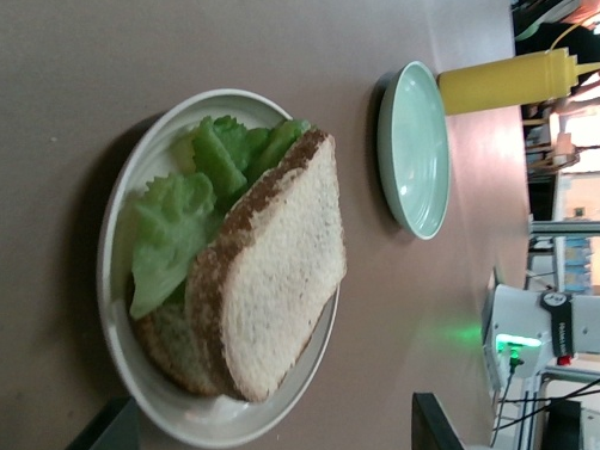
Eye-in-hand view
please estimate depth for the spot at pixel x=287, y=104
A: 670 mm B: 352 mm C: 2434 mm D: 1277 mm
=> B: 352 mm
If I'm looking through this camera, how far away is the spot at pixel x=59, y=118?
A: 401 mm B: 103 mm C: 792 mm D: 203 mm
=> D: 203 mm
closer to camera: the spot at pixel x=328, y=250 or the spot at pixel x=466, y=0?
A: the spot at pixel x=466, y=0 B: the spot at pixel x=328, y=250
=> B: the spot at pixel x=328, y=250
